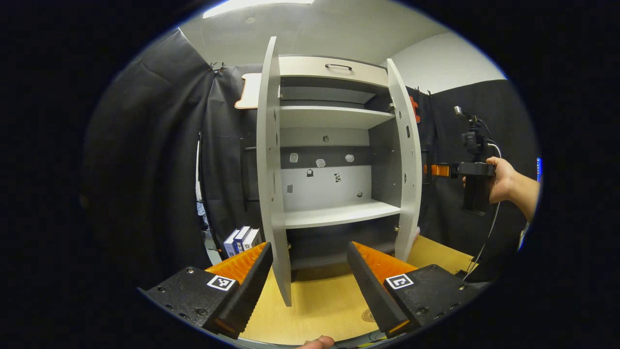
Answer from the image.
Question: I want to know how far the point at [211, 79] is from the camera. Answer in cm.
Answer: Roughly 63.2 centimeters.

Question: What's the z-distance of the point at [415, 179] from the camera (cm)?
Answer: Approximately 41.5 centimeters.

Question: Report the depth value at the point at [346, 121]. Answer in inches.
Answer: Roughly 25.8 inches from the viewpoint.

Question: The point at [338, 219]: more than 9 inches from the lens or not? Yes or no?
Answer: yes

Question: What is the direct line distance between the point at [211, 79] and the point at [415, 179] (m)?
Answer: About 1.202 meters.

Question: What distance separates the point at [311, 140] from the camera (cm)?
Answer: It's about 74.7 centimeters away.

